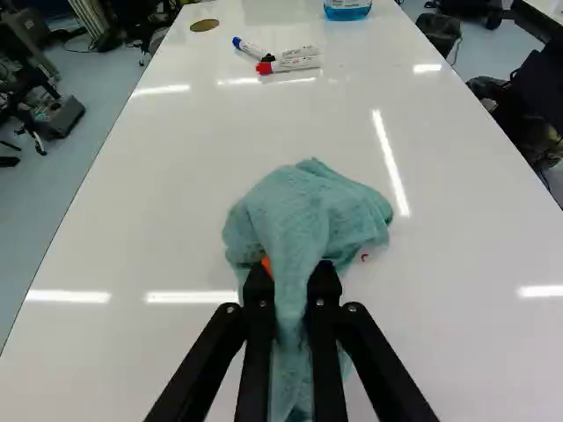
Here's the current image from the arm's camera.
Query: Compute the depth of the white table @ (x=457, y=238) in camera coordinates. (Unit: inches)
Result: 8.6 inches
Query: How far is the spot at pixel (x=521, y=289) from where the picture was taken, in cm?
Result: 19.0 centimeters
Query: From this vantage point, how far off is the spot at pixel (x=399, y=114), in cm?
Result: 32.0 centimeters
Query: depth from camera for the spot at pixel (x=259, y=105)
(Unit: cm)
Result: 35.1 centimeters
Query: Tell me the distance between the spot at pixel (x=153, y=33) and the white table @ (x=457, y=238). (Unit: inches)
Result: 118.4 inches
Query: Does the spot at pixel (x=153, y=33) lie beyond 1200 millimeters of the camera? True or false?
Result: true
